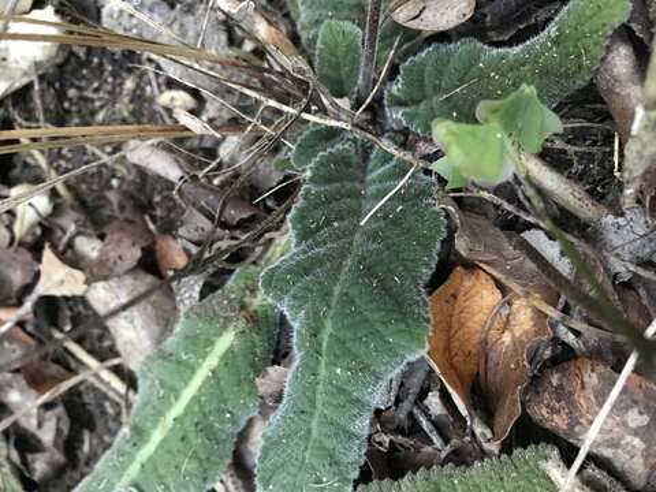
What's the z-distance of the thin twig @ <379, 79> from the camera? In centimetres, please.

Somewhere near 39.9 cm.

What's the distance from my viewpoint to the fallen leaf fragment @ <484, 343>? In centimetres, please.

Estimated at 38.6 cm.

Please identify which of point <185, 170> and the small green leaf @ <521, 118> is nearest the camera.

The small green leaf @ <521, 118>, it seems.

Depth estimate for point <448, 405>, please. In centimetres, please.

The camera is 38.5 cm from point <448, 405>.

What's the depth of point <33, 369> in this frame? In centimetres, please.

Roughly 44.6 cm.

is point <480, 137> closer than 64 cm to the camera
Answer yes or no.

yes

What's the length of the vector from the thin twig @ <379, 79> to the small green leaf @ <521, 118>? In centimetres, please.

Looks like 7.5 cm.

